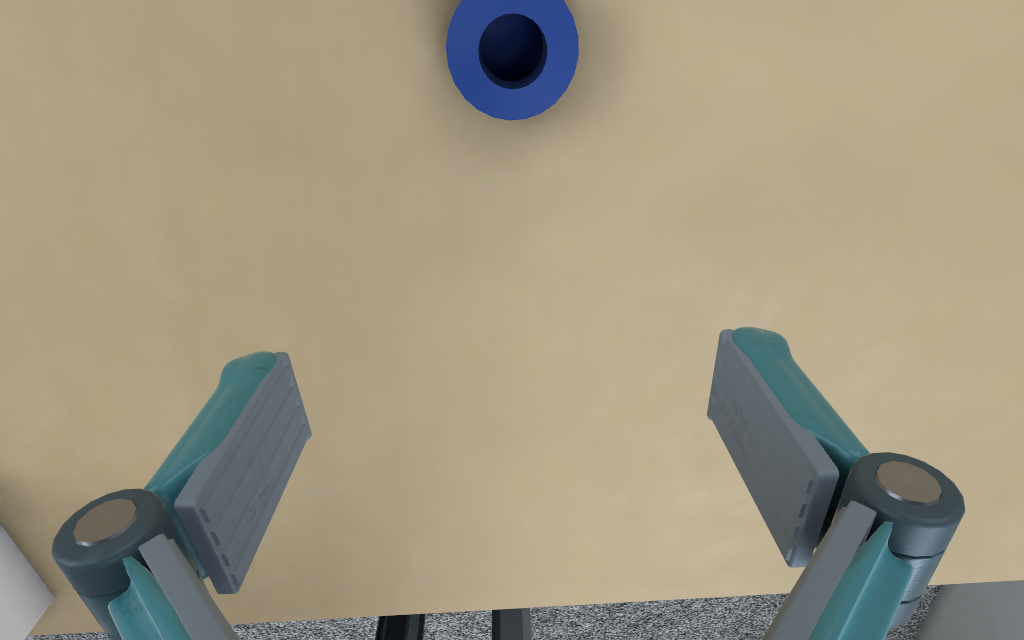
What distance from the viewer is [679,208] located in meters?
0.380

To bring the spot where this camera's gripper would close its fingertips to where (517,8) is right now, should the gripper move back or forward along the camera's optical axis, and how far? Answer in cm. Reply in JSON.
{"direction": "forward", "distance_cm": 15.4}

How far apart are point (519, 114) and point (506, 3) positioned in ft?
0.178

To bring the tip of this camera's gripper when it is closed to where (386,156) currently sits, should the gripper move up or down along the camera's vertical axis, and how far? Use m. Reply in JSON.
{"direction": "up", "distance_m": 0.116}

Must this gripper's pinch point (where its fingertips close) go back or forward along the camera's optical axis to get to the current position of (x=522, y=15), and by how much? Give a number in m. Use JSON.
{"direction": "forward", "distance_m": 0.181}

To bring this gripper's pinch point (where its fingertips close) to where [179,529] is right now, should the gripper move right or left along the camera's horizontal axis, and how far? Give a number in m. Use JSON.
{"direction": "left", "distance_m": 0.056}

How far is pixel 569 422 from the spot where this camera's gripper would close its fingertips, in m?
0.345

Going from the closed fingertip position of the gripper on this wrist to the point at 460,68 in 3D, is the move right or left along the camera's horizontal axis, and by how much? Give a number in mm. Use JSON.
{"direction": "left", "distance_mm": 26}

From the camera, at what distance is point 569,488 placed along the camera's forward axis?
0.509 meters

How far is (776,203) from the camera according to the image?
38.0 cm

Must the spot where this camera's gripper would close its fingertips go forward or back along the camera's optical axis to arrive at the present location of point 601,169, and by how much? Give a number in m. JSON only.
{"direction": "forward", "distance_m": 0.230}

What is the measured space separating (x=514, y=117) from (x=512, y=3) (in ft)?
0.182

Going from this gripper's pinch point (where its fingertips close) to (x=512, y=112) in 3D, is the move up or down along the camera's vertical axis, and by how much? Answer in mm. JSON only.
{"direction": "up", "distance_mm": 129}

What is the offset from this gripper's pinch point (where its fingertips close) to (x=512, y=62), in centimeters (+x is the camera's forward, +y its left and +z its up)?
(19.3, -0.2, 16.1)

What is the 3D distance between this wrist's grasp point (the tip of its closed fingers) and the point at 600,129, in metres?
0.260

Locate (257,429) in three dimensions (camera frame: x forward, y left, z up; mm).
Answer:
(112, 50, -21)

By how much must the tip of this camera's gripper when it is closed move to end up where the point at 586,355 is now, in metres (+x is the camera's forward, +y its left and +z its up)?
(0.302, -0.058, -0.013)

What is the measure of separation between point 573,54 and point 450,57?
65 mm

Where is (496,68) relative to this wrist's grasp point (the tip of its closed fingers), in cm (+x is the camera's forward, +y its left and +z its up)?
(19.4, 0.8, 15.9)

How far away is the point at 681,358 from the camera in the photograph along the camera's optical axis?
1.447 ft
